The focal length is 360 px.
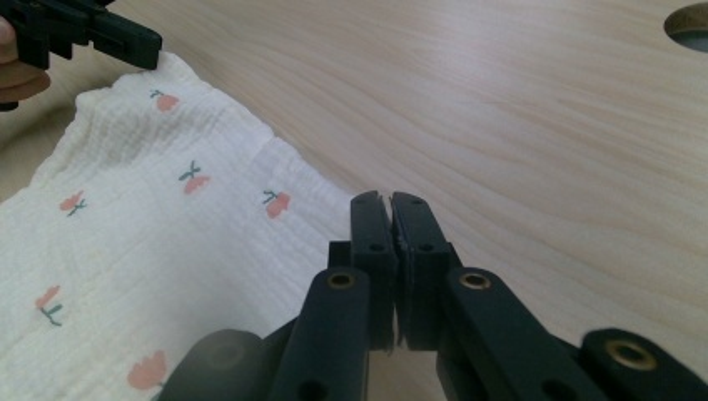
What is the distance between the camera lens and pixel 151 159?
0.237 meters

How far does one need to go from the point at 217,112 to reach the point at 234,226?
0.296 ft

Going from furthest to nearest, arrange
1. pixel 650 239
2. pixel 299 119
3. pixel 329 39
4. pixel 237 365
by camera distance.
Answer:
pixel 329 39 → pixel 299 119 → pixel 650 239 → pixel 237 365

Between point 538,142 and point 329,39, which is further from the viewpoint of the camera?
point 329,39

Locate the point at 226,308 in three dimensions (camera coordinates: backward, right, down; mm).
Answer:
(-163, -57, 49)

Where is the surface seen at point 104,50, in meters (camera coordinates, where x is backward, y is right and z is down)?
(-0.251, -0.174, -0.104)

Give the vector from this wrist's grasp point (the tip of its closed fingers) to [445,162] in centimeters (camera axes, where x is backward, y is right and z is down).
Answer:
(-7.4, 3.8, -2.6)

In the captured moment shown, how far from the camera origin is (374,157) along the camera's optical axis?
19.9 centimetres

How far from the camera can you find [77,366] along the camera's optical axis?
0.163 meters

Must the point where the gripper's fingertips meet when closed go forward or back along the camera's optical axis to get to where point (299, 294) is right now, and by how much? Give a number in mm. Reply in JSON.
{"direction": "forward", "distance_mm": 48}

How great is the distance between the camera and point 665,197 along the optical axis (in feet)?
0.489

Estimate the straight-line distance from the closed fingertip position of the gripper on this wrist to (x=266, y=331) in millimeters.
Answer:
74

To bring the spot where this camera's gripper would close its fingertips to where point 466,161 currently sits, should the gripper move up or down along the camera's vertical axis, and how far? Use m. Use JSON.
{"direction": "up", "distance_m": 0.026}

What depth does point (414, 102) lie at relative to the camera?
21.7 cm

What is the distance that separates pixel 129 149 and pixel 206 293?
0.438ft

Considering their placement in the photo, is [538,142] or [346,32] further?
[346,32]

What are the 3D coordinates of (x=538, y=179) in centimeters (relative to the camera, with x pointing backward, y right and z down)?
(-16.8, 8.6, -0.9)

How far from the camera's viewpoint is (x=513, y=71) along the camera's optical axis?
21.3 cm

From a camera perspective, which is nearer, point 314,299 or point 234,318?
point 314,299

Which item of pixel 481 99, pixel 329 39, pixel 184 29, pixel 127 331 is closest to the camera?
pixel 127 331

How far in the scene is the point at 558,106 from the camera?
0.624 ft

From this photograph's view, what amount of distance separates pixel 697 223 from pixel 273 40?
11.52 inches

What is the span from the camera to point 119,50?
0.250 m

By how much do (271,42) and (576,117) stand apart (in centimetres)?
23.3

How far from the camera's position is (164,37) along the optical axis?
1.166 ft

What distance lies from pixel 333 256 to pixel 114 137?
0.229 meters

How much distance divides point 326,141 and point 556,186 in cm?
12.3
